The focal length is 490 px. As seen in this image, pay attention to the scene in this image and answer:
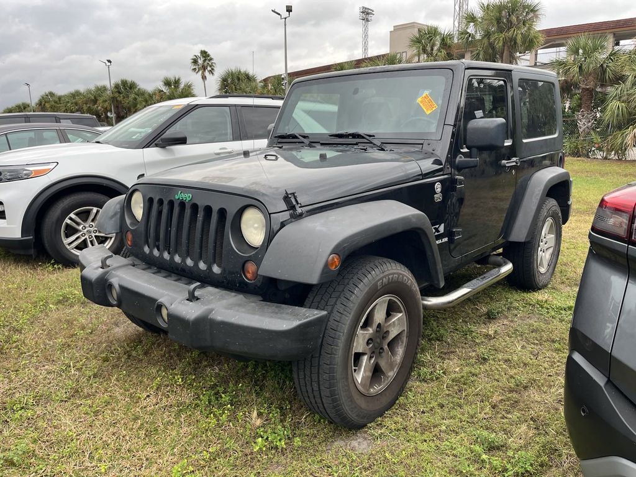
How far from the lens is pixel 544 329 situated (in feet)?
12.0

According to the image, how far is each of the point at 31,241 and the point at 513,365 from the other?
4618mm

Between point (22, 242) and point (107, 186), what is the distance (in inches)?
39.2

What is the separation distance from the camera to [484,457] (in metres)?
2.30

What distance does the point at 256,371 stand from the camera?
3090mm

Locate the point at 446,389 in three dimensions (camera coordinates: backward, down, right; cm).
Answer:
(-289, 89, 76)

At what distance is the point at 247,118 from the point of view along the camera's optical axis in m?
6.38

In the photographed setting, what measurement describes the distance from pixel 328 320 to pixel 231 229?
64 centimetres

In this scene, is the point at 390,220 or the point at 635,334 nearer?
the point at 635,334

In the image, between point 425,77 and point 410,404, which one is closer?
point 410,404

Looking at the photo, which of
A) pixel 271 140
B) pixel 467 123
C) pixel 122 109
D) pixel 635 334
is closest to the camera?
pixel 635 334

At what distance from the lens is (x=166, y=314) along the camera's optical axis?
2.35 m

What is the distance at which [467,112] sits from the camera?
3.34 metres

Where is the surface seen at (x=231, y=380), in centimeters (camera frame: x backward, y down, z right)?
(-300, 87, -53)

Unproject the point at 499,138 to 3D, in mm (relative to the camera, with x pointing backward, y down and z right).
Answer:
(-3088, -633, 1146)

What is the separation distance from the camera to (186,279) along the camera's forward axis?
104 inches

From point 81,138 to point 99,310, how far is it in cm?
566

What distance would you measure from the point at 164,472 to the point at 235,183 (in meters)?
1.41

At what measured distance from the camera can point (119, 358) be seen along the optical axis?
330 cm

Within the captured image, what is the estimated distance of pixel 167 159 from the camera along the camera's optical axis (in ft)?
18.5

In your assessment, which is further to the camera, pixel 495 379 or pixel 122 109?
pixel 122 109

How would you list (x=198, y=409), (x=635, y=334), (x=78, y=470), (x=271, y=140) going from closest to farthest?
(x=635, y=334)
(x=78, y=470)
(x=198, y=409)
(x=271, y=140)

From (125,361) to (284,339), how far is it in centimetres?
168
